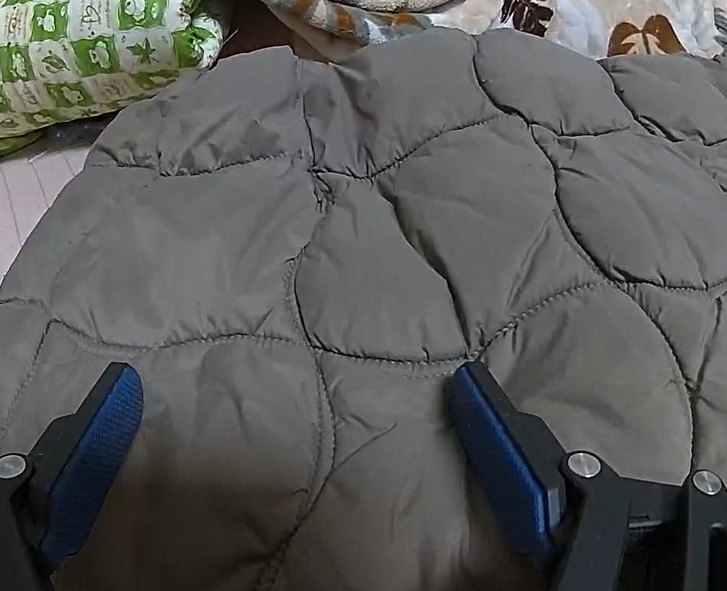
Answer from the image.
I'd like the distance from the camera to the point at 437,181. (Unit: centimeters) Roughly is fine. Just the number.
16

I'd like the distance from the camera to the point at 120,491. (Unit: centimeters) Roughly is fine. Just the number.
9

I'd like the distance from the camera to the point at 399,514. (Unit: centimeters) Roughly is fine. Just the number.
9

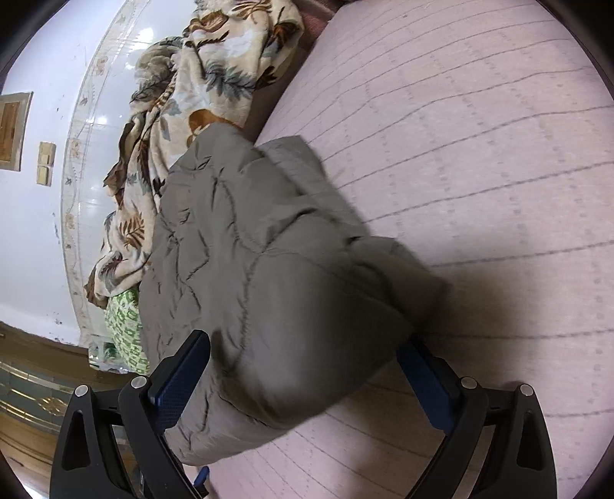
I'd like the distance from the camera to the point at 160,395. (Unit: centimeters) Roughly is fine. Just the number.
6

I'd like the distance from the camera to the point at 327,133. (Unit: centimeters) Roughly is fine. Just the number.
20

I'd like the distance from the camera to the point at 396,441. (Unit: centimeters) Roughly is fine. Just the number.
10

